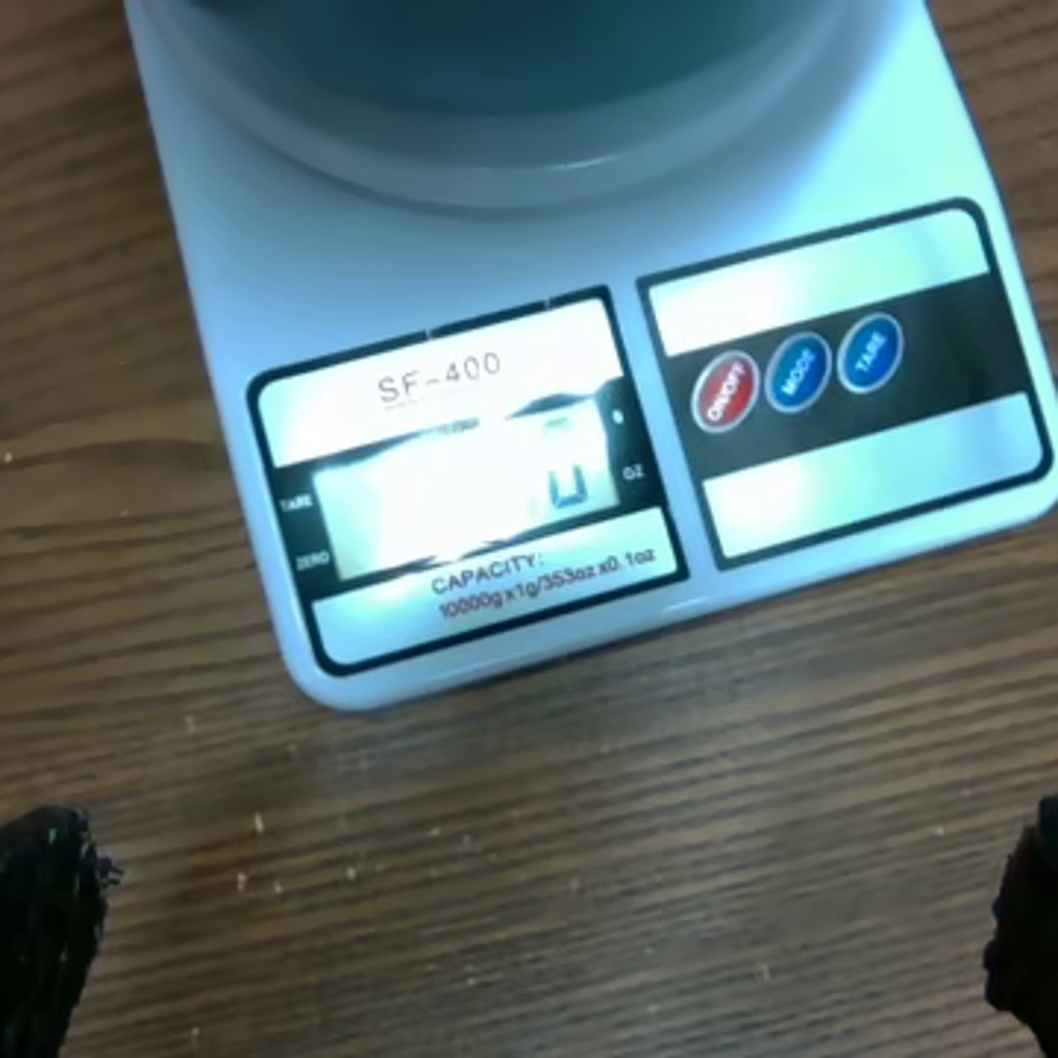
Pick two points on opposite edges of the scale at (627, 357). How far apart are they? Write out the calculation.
Physical size ≈ 15.1 cm
Opposite edges: (210, 365), (986, 171)
Apparent size = √((986 − 210)² + (365 − 171)²) = 800 px
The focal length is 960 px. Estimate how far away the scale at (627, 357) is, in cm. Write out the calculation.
Depth = focal length × physical size ÷ apparent size = 960 × 15.1 ÷ 800 = 18.1 cm
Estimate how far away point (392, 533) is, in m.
0.171
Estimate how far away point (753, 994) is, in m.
0.175
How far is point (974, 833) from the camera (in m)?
0.182
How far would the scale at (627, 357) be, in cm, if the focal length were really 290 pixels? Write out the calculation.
Depth = focal length × physical size ÷ apparent size = 290 × 15.1 ÷ 800 = 5.5 cm
